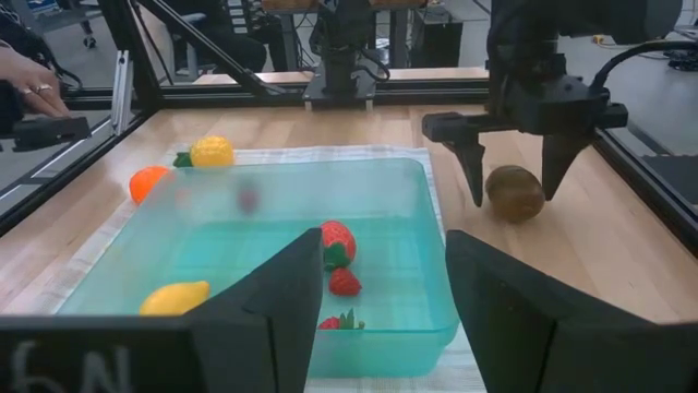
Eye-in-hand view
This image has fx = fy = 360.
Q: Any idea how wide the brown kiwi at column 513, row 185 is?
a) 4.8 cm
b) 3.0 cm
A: a
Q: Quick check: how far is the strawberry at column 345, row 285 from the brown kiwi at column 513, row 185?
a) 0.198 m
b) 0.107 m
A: a
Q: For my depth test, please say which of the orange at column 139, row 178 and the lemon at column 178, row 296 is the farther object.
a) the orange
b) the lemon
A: a
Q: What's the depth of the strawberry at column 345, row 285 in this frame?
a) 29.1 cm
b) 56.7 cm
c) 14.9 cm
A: a
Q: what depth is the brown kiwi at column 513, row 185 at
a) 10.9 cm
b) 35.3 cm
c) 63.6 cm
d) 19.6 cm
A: b
